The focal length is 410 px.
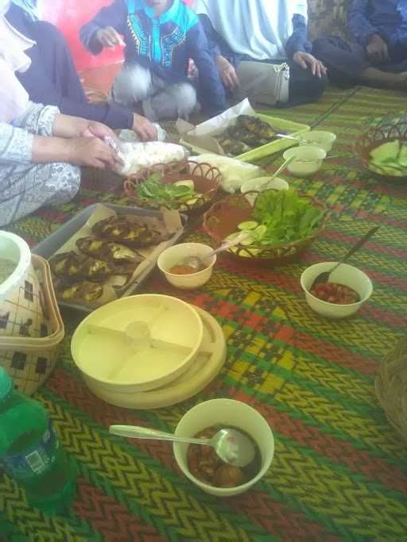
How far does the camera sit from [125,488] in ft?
2.21

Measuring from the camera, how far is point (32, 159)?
4.83ft

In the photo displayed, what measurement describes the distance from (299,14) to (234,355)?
2.84m

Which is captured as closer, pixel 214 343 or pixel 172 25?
pixel 214 343

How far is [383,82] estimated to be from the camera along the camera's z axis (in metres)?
2.59

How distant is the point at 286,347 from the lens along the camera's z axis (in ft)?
2.89

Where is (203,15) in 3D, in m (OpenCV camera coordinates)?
(0.00, -1.76, 2.79)

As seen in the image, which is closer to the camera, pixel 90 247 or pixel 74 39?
pixel 90 247

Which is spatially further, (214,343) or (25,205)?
(25,205)

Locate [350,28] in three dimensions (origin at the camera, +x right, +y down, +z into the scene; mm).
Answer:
(1118, -1839, 3084)

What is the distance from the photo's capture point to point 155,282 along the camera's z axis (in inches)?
43.3

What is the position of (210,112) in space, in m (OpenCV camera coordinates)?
(0.04, -1.01, 2.58)

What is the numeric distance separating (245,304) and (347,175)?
814 mm

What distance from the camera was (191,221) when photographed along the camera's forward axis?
134 cm

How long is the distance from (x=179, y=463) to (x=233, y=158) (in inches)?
50.3

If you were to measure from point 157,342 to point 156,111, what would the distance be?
2086 millimetres

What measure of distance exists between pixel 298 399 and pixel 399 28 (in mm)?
3013

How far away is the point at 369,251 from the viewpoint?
1.14 m

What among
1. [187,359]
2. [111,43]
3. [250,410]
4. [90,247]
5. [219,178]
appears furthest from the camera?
[111,43]

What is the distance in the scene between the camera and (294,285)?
104 cm

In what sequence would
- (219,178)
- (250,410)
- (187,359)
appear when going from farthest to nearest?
1. (219,178)
2. (187,359)
3. (250,410)

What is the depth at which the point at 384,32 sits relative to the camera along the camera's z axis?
286 centimetres

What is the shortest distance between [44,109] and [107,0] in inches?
42.1
